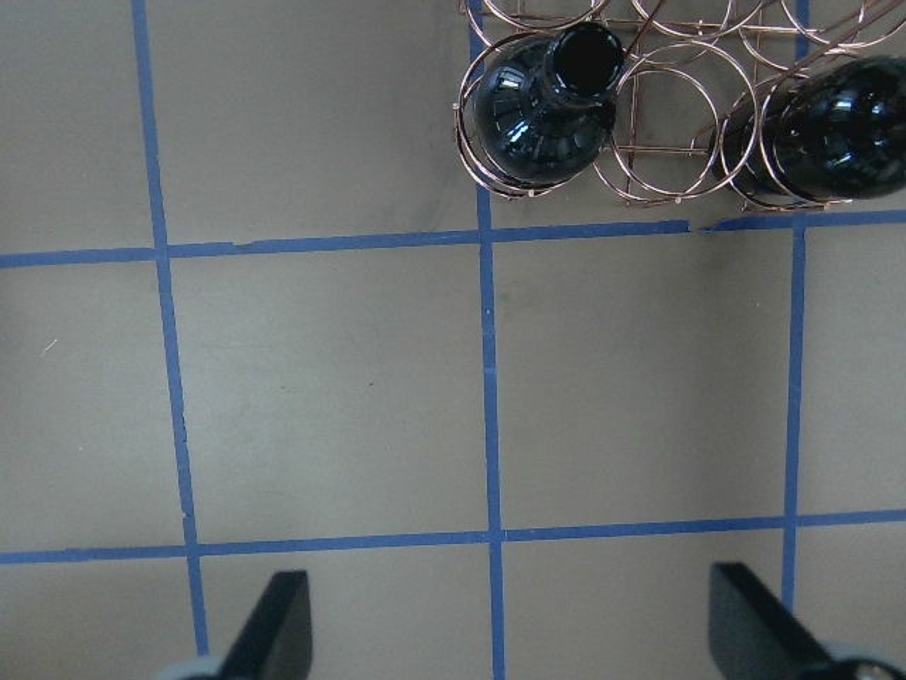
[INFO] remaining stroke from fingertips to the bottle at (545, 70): 0.095 meters
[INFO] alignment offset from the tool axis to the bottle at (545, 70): Right 0.021 meters, up 0.150 meters
